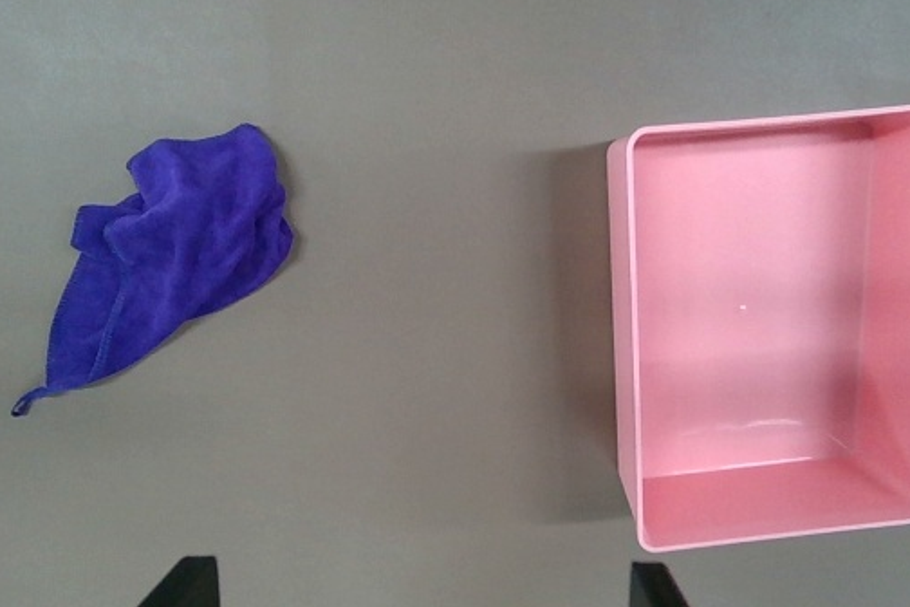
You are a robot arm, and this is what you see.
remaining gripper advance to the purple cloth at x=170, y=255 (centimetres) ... 37.9
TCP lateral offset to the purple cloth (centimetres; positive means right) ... -22.0
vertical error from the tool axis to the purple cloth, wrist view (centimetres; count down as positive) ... -6.6
